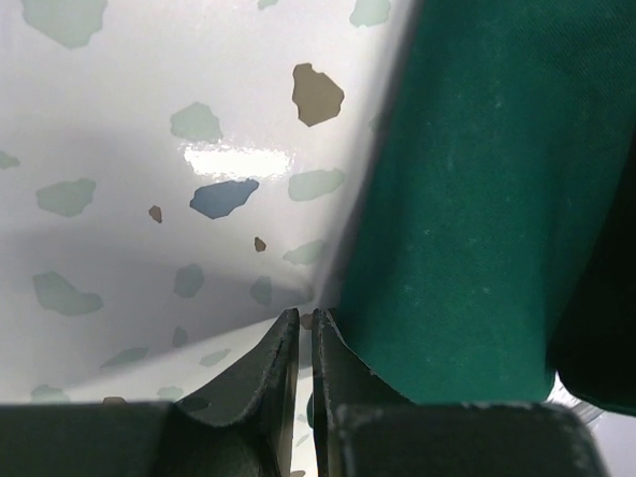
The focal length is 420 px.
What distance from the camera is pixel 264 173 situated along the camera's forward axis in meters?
0.121

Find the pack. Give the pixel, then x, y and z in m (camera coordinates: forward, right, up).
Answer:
(495, 198), at (0.138, 0.059, 0.013)

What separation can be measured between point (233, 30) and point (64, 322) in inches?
3.36

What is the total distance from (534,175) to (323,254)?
3.05 inches

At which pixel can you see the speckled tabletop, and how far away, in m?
(140, 145), 0.099 m

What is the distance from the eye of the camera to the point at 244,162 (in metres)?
0.115

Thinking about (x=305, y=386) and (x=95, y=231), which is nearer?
(x=305, y=386)

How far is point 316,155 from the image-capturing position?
0.416 feet

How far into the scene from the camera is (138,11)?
86mm

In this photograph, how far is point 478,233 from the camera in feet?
0.462

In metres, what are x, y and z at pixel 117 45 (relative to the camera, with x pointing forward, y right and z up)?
(0.087, -0.041, 0.039)

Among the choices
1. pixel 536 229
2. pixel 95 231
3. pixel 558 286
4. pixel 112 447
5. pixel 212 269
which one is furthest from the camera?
pixel 558 286

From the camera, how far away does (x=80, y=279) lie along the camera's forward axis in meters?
0.107

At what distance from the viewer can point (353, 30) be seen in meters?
0.113

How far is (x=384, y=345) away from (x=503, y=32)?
10.8 centimetres

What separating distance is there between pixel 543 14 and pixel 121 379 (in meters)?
0.166

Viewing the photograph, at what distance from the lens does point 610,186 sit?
15.1cm

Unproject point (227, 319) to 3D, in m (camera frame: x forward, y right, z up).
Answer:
(0.141, -0.030, -0.027)

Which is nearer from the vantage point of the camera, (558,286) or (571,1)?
(571,1)
